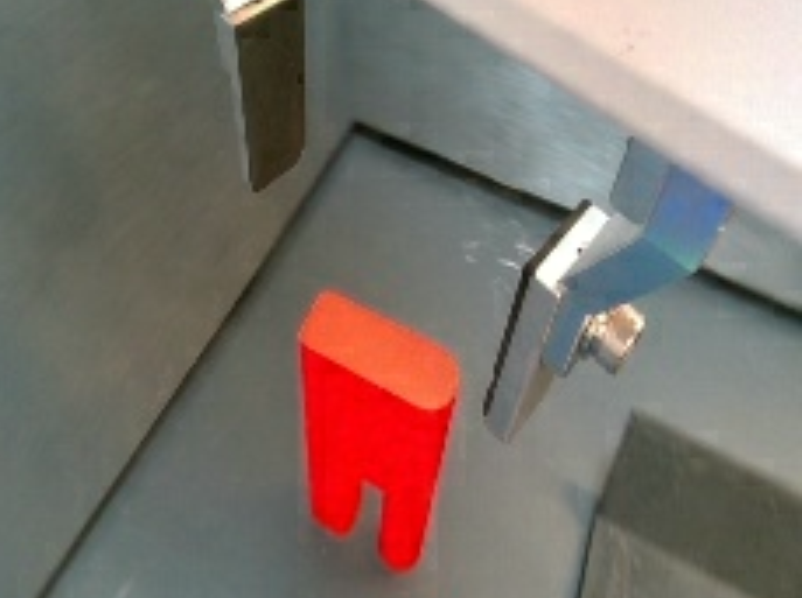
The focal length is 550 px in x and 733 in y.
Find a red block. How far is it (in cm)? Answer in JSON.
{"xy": [379, 396], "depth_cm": 17.5}
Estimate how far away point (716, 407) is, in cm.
29.0
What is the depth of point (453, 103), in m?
0.361
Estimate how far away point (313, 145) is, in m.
0.359
